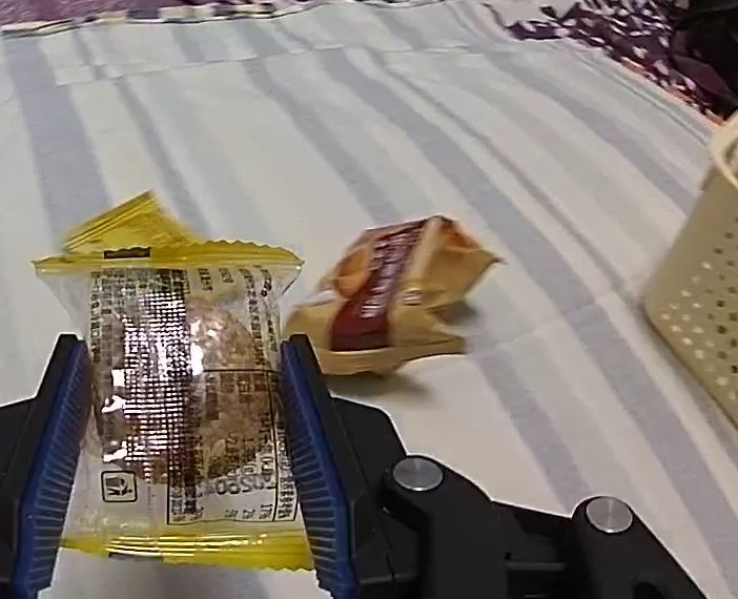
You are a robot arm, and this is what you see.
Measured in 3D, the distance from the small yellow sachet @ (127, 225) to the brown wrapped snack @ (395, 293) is thirteen centimetres.
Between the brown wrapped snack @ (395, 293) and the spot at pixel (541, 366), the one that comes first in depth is the brown wrapped snack @ (395, 293).
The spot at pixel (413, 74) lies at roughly forty-nine centimetres from the camera.
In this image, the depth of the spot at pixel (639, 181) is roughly forty-four centimetres.
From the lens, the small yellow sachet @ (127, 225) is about twenty-nine centimetres away.
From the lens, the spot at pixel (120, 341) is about twelve centimetres away.
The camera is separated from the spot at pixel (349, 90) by forty-four centimetres.
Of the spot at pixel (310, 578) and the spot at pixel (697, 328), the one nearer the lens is the spot at pixel (310, 578).
